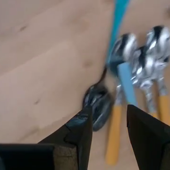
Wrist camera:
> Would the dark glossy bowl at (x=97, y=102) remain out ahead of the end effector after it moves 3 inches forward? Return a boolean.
True
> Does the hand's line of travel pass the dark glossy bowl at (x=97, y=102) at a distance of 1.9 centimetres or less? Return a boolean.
False
